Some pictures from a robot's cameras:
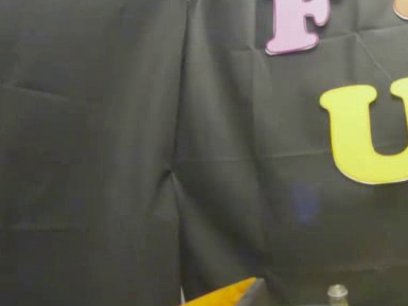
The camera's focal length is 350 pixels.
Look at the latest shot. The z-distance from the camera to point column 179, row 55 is 131.3 centimetres.
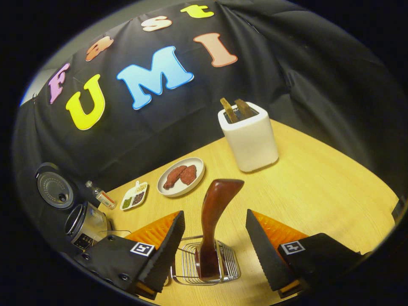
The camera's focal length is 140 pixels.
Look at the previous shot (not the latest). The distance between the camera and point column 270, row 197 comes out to 101.3 centimetres.
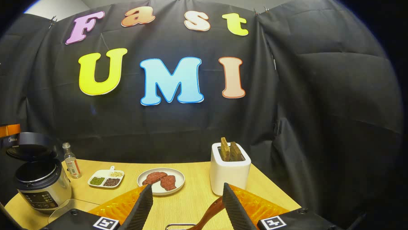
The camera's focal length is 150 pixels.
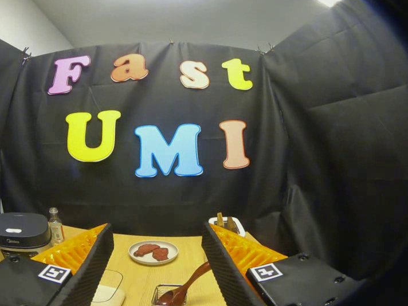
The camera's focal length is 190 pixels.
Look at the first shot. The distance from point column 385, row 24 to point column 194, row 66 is 70.8 centimetres.
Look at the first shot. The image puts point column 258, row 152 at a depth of 105.4 centimetres.
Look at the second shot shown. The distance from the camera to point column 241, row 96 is 70.2 centimetres.
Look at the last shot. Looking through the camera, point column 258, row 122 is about 114.3 centimetres away.
